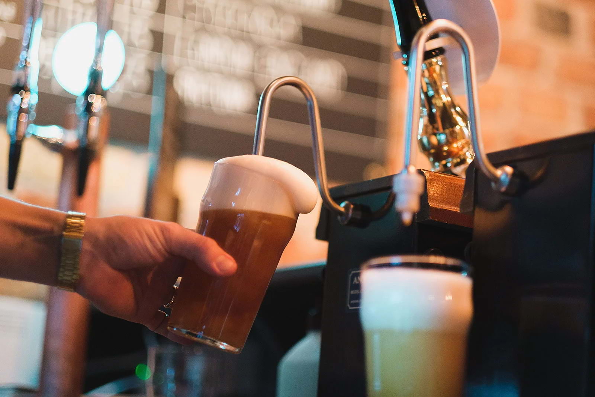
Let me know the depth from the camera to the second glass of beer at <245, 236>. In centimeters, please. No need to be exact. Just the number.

75

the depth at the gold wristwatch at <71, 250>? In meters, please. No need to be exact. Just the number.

0.85

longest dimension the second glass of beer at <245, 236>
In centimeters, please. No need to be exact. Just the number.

14

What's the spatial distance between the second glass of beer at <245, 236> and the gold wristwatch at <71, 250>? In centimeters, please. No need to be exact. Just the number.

17

